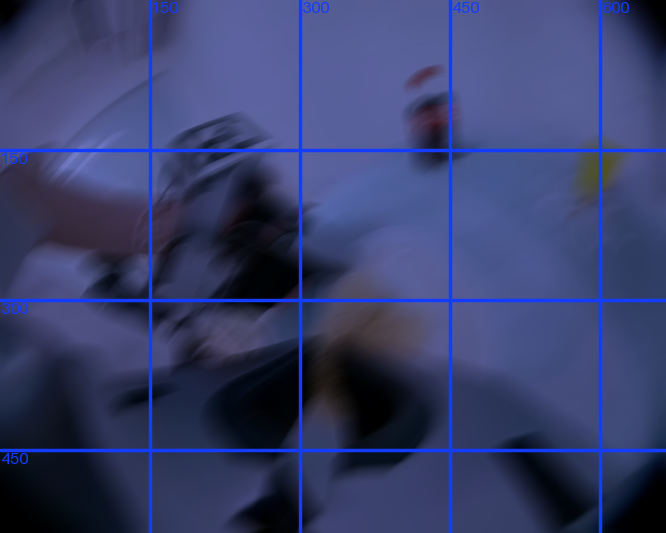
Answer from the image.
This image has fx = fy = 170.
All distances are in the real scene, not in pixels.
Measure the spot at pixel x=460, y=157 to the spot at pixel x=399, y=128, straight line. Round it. Measured in 3D, the distance from the spot at pixel x=460, y=157 to the spot at pixel x=399, y=128 is 0.57 metres.
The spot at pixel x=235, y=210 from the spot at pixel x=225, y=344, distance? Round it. The vector from the spot at pixel x=235, y=210 to the spot at pixel x=225, y=344 has a length of 1.44 metres.
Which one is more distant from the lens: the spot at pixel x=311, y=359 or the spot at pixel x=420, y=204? Given the spot at pixel x=311, y=359 and the spot at pixel x=420, y=204, the farther one from the lens is the spot at pixel x=420, y=204.
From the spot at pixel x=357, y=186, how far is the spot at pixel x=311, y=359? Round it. As the crow flies, the spot at pixel x=357, y=186 to the spot at pixel x=311, y=359 is 0.30 metres.
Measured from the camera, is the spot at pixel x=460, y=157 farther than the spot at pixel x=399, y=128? no
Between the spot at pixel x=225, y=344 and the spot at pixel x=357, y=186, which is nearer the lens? Looking at the spot at pixel x=357, y=186 and the spot at pixel x=225, y=344, the camera sits closer to the spot at pixel x=357, y=186.
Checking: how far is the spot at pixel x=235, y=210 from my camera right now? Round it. The estimated depth of the spot at pixel x=235, y=210 from the camera is 0.12 metres.
